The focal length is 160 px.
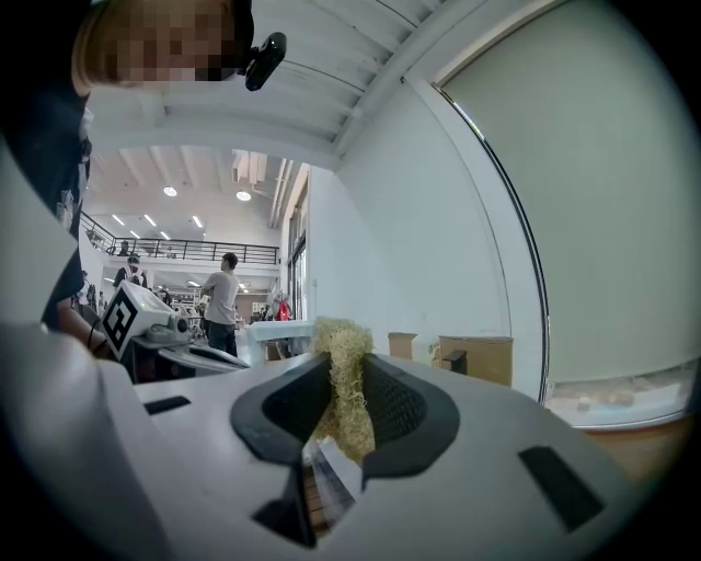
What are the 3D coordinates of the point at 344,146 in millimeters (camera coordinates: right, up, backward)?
(-65, 1338, -1476)

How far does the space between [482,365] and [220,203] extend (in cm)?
742.4

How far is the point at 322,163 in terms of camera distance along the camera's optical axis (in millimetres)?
1622

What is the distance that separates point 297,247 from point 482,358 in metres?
4.296

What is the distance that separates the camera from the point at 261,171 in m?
4.147

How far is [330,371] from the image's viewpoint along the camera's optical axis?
3.83 inches

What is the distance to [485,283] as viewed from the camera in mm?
500

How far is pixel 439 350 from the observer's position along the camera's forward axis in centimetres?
53.7

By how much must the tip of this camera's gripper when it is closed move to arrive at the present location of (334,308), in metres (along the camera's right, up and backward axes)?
(-0.150, -0.282, -1.475)

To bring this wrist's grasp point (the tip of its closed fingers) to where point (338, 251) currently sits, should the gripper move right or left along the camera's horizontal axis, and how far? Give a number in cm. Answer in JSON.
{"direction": "left", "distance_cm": 10.5}

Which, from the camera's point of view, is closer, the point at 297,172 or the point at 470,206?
the point at 470,206

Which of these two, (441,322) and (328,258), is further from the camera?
(328,258)

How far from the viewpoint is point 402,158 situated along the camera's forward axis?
2.892 feet

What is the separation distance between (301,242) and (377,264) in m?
3.102

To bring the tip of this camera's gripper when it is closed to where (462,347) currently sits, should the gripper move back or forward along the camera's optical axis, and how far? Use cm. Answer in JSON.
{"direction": "forward", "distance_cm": 40.9}

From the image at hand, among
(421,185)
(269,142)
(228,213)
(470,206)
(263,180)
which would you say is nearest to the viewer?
(470,206)

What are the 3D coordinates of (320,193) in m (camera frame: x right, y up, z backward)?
(-0.433, 1.154, -2.205)

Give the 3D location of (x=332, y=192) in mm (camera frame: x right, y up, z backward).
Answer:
(-213, 954, -1805)

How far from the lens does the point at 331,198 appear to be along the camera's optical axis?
183.3 centimetres

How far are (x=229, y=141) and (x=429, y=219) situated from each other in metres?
1.928

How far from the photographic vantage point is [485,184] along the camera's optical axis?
47.1 cm

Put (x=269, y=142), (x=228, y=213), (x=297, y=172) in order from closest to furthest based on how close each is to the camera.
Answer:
(x=269, y=142) → (x=297, y=172) → (x=228, y=213)

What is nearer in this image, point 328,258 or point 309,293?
point 328,258

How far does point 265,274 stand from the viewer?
5776mm

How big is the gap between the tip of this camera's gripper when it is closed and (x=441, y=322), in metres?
0.687

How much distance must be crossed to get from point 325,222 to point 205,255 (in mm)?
5661

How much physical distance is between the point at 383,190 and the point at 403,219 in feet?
1.032
